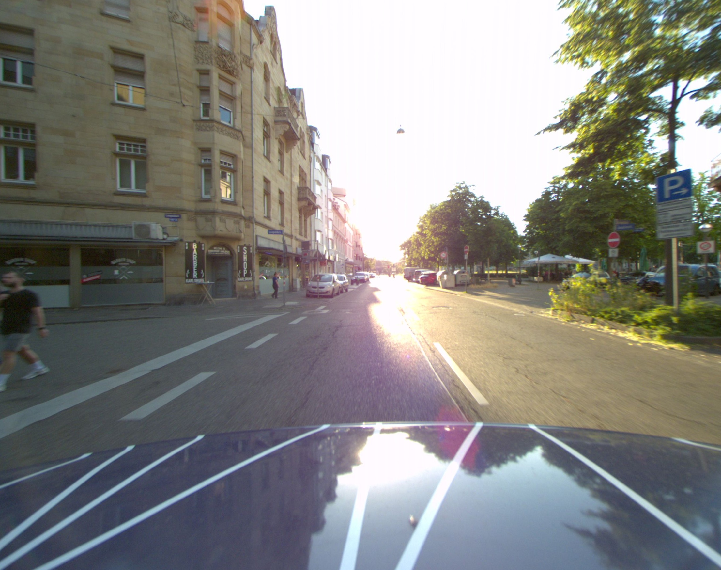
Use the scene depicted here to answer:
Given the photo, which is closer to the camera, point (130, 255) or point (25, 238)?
point (25, 238)

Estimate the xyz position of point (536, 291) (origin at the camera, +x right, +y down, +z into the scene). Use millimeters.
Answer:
(13138, 450, 21168)

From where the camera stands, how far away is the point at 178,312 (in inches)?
543

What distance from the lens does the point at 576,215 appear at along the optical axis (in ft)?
83.4

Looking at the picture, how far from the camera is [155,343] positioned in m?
7.96

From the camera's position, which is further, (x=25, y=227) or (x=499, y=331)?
(x=25, y=227)

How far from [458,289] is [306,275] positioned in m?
14.4

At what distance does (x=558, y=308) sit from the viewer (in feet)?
31.4

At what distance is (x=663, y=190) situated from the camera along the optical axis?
5899 millimetres

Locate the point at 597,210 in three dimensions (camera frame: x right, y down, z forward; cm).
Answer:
(2030, -638, 2374)

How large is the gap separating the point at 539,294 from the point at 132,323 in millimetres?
21616

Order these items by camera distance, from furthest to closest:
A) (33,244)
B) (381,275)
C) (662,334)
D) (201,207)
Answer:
(381,275) → (201,207) → (33,244) → (662,334)

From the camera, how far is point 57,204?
1300 cm

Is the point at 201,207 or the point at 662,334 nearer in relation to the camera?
the point at 662,334

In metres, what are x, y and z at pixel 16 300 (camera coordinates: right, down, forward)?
(-5.05, 0.22, 4.75)

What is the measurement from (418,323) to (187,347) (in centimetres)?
622

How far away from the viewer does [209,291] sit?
17.1m

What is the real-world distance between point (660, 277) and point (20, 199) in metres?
21.3

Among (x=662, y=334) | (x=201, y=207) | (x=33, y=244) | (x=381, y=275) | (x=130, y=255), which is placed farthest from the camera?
(x=381, y=275)

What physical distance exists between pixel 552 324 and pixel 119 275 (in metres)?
17.3

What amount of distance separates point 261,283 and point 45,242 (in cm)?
903

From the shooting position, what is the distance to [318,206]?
3369cm

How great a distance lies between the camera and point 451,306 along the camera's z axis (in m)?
13.7
